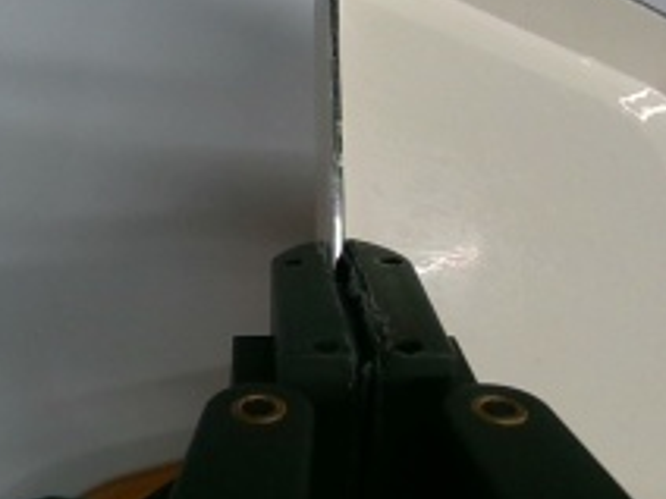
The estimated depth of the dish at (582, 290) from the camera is 17.3 centimetres.
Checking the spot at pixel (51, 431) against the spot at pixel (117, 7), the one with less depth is the spot at pixel (51, 431).
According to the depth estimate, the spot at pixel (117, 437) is 17.1 centimetres from the camera.
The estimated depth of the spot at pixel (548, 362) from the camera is 16.0 centimetres.
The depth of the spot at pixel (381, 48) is 17.9 centimetres.
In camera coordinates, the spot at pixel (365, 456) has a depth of 8.1 centimetres.
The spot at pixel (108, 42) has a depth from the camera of 20.6 centimetres.
